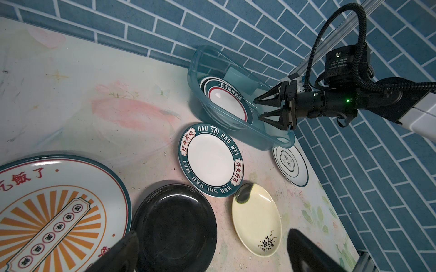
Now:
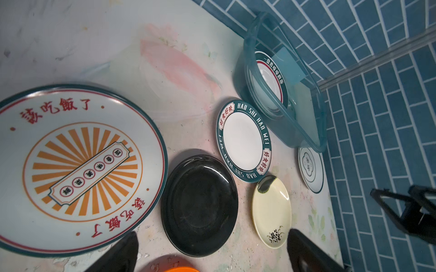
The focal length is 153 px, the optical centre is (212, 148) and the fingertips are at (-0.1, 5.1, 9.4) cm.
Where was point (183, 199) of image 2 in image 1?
[156, 234]
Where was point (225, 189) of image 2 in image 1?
[200, 211]
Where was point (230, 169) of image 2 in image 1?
[201, 190]
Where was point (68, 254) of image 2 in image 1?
out of view
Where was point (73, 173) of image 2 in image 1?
[31, 242]
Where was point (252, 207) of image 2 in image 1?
[233, 221]
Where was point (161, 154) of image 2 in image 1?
[123, 197]
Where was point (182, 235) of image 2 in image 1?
[161, 270]
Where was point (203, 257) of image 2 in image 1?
out of view
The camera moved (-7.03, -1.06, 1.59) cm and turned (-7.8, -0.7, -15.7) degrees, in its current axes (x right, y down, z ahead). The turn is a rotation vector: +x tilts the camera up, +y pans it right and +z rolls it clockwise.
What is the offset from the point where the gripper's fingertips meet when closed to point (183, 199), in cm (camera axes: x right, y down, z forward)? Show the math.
Same point in image 1: (156, 234)
Lens distortion: small
Corrected for the turn = (156, 234) rotated by (7.8, 0.7, 15.7) degrees = (144, 192)
Disparity in x = 144 - 183 = -39 px
Pixels from centre = 144 - 212 = -68 px
Depth = (focal length * move right - pixels from centre * move ahead) / disparity = (153 * (-7.03) - (-68) * 1.59) / (-39) = (-1075.59 - (-108.12)) / (-39) = -967.47 / (-39) = 24.8 cm
Right of the camera ~ -4.6 cm
Down from the camera ~ 7.8 cm
Offset = (right, down, depth) - fingertips = (-4.6, 7.8, 24.8) - (-0.1, 5.1, 9.4) = (-4.5, 2.7, 15.4) cm
Is that point where the fingertips would close? no
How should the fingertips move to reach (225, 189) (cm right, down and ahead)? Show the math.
Same point in image 1: (200, 211)
Lens distortion: small
Corrected for the turn = (200, 211) rotated by (7.8, 0.7, 15.7) degrees = (189, 183)
Disparity in x = 189 - 225 = -36 px
Pixels from centre = 189 - 212 = -23 px
Depth = (focal length * move right - pixels from centre * move ahead) / disparity = (153 * (-7.03) - (-23) * 1.59) / (-36) = (-1075.59 - (-36.57)) / (-36) = -1039.02 / (-36) = 28.9 cm
Right of the camera ~ 2.6 cm
Down from the camera ~ 7.2 cm
Offset = (right, down, depth) - fingertips = (2.6, 7.2, 28.9) - (-0.1, 5.1, 9.4) = (2.7, 2.1, 19.5) cm
Is that point where the fingertips would close? no
